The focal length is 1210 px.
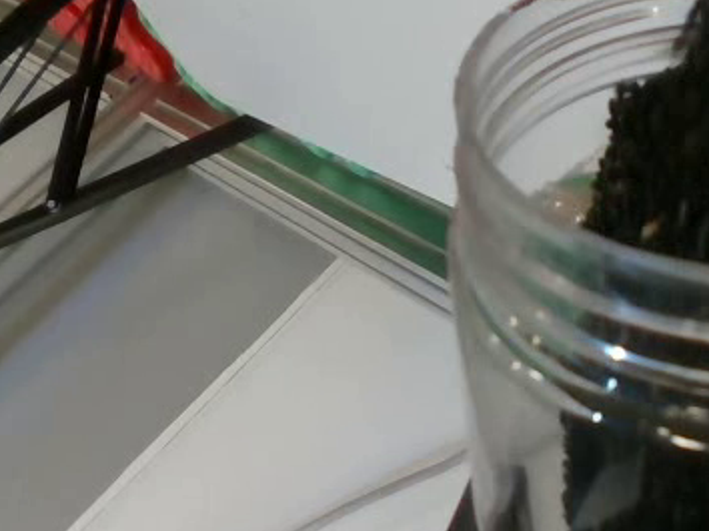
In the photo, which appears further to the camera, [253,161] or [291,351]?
[253,161]

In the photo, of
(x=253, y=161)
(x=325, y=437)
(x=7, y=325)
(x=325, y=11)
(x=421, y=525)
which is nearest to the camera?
(x=325, y=11)

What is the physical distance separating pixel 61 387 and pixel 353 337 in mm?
280

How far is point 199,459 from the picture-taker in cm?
91.0

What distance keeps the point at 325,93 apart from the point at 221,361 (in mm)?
372

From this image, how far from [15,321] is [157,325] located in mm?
173

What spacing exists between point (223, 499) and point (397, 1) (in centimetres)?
47.4

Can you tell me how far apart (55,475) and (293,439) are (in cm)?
21.5

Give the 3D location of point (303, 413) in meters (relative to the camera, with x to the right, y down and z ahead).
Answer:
(-0.037, 0.109, 0.890)

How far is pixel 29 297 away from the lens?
1155 millimetres

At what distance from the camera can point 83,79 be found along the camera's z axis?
90.2 centimetres

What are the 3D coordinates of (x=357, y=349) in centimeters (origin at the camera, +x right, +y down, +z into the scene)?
(0.2, 6.3, 90.8)

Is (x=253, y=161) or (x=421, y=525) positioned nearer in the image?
(x=421, y=525)

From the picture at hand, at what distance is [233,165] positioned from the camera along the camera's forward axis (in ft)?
3.409

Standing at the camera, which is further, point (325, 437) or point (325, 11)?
point (325, 437)

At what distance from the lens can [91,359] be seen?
105.1cm

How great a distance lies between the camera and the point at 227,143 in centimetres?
83.6

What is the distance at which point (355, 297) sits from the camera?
3.106 ft

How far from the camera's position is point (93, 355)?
105.4cm

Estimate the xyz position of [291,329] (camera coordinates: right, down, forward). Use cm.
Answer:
(-5.0, 5.1, 95.7)

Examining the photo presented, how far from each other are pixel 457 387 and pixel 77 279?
0.453 meters

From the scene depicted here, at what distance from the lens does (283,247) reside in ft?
3.390

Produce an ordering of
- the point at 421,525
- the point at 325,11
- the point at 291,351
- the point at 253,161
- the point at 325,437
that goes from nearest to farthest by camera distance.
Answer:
the point at 325,11, the point at 421,525, the point at 325,437, the point at 291,351, the point at 253,161
